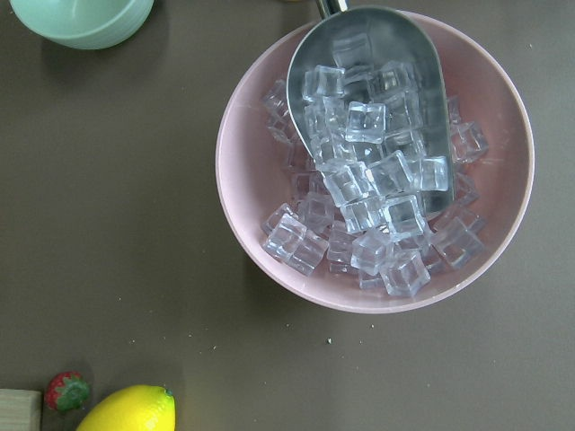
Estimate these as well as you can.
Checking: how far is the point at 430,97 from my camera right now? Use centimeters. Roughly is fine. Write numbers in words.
Twenty-seven centimetres
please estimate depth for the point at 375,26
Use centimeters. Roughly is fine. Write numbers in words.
Twenty-seven centimetres
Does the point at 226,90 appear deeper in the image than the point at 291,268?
Yes
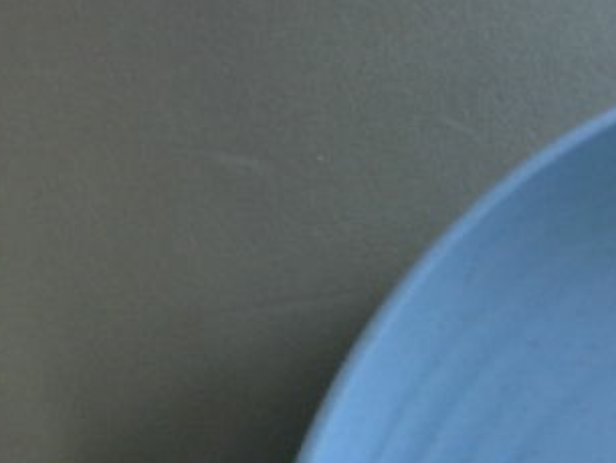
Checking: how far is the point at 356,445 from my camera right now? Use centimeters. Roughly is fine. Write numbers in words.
Seventeen centimetres
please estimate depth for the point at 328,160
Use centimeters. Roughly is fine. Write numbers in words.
Eighteen centimetres
